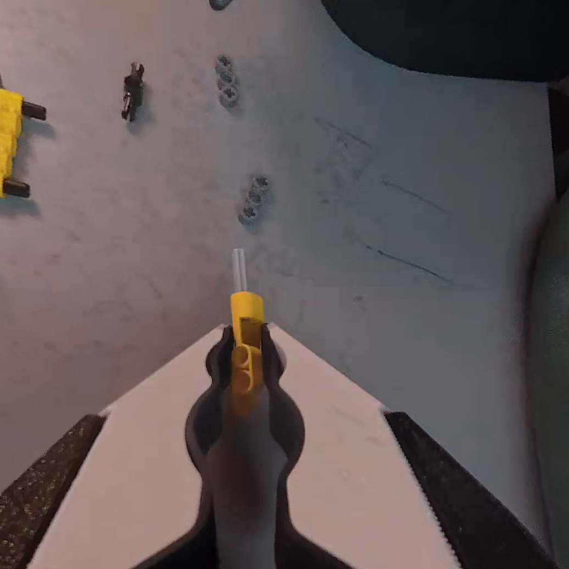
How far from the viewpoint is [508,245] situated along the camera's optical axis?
0.775 ft

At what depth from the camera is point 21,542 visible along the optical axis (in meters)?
0.06

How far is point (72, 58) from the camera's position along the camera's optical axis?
0.19 metres

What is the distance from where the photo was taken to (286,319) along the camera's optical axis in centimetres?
17.1

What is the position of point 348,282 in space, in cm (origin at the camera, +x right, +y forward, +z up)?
(2.6, 19.0, -0.1)

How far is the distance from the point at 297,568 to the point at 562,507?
14.7 cm

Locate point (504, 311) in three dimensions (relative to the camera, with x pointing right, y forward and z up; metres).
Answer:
(0.102, 0.216, -0.016)

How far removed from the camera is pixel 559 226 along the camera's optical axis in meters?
0.23

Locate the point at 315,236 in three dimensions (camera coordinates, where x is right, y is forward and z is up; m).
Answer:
(0.012, 0.193, 0.017)

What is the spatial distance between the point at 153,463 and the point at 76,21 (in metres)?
0.19

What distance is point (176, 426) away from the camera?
0.284 ft

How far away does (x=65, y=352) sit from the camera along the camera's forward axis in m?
0.14

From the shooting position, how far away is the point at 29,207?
0.501 ft

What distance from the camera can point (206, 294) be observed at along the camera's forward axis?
0.16 meters

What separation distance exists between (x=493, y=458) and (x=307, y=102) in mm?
176
